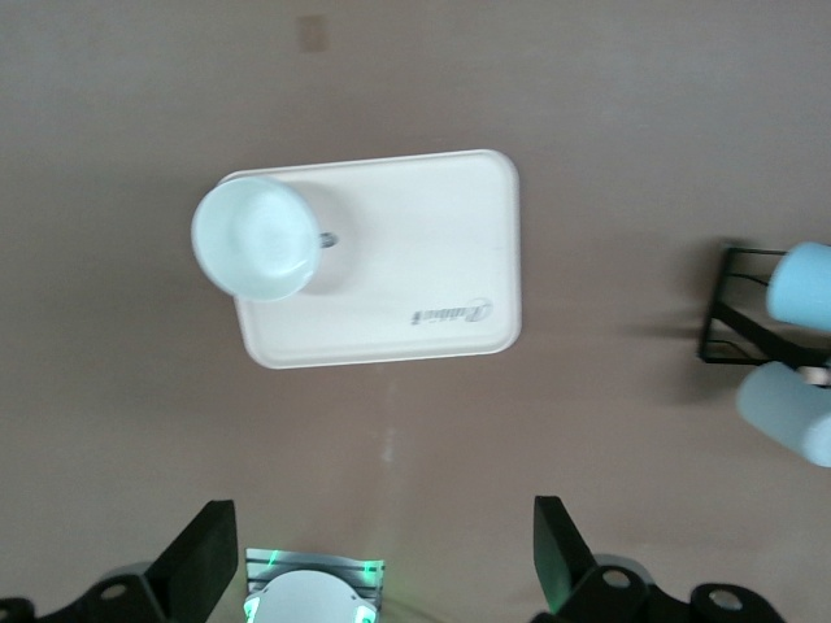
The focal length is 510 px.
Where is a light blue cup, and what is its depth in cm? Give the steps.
Position in the image: (255, 232)
Edges: (192, 238), (320, 238)
Span in the image = 320 - 192 = 128 px
True span: about 11.9 cm
Depth = focal length * true span / span in the image = 510 * 11.9 / 128 = 47.4 cm
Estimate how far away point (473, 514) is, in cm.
65.9
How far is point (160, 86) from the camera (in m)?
0.479
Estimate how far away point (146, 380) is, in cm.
59.4
